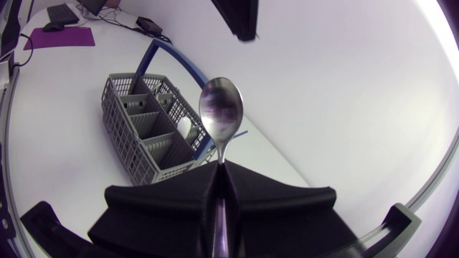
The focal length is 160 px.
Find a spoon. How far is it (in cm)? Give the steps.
Position in the image: (220, 99)
Edges: (204, 126), (243, 112)
Apparent size = sqrt((243 - 204)^2 + (126 - 112)^2) = 41 px
Actual size: about 2.6 cm
Distance from the camera = focal length * actual size / apparent size = 160 * 2.6 / 41 = 10.1 cm
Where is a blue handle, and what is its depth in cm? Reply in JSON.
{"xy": [156, 44], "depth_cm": 25.7}
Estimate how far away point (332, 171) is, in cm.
62.5
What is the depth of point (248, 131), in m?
0.697
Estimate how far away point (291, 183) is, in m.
0.592
